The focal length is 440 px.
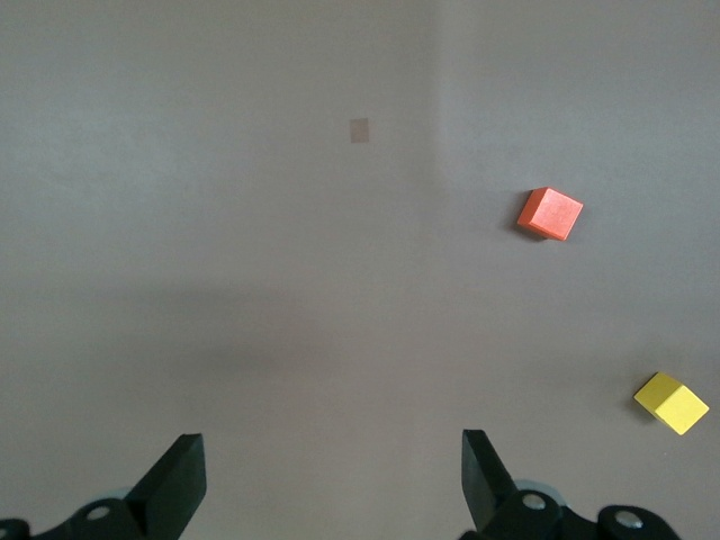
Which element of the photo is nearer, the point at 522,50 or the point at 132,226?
the point at 522,50

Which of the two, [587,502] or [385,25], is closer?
[385,25]

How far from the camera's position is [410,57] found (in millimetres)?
541

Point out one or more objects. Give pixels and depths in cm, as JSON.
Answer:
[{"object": "orange cube", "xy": [550, 213], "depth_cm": 51.8}, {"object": "yellow cube", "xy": [672, 403], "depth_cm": 54.6}]

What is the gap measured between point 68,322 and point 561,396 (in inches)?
26.88

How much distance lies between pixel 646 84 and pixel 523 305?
12.39 inches

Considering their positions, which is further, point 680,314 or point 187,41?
point 680,314

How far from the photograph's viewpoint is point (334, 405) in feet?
1.965

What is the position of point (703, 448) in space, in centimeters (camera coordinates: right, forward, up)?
(47.1, 59.9, -24.0)

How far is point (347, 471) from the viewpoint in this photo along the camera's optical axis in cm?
61.1

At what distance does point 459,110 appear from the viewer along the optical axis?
548 mm

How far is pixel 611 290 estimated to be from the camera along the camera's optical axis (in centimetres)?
57.4

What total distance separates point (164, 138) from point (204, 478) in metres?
0.513

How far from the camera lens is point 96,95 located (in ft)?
1.811

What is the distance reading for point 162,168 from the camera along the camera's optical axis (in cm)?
56.2

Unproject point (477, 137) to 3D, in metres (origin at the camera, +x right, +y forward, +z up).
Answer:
(0.145, 0.552, 0.175)

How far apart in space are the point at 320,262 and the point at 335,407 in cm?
20.1

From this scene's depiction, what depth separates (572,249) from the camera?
568 mm
